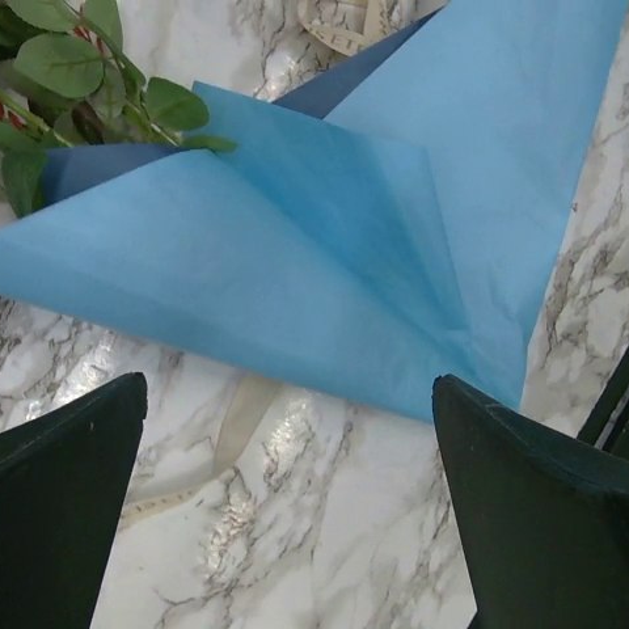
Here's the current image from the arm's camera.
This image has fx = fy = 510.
Prompt: Please say if the beige printed ribbon at (257, 392) is on the left or right of the tool. Tell me briefly.
Response: Left, judging by the image.

Prompt: How far does the hand have to reach forward to get level with the beige printed ribbon at (257, 392), in cm? Tell me briefly.
Response: Still 9.7 cm.

